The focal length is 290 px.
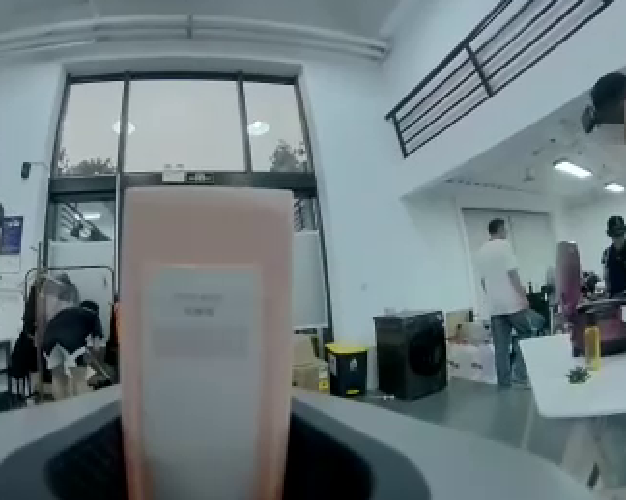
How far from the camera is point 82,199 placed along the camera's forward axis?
8.473 feet

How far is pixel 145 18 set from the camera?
2.530m

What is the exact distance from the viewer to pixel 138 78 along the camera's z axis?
313.6 centimetres

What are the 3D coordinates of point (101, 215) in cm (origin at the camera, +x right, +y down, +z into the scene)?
(-232.8, -40.3, 266.0)

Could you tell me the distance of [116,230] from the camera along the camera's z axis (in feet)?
8.878

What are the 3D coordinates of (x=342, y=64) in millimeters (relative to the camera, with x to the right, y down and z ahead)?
(575, -2729, 4041)

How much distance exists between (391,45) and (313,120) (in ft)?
5.892

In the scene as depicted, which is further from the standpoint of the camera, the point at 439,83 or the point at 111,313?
the point at 439,83

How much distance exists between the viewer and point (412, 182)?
3750mm

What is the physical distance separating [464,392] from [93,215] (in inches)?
169.51

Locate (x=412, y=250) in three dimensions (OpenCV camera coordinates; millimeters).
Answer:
(1274, 1, 3836)

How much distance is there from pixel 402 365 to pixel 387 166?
246.5 cm

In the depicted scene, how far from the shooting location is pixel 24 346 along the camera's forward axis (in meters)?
1.721

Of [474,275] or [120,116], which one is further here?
[474,275]

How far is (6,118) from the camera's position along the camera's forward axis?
6.637 feet

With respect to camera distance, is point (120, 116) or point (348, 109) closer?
point (120, 116)

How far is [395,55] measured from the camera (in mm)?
3866

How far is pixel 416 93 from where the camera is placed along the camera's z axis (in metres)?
3.533

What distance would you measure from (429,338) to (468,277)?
176.3 centimetres

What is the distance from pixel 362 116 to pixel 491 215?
2.636 m

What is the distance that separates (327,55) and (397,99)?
120.7 centimetres
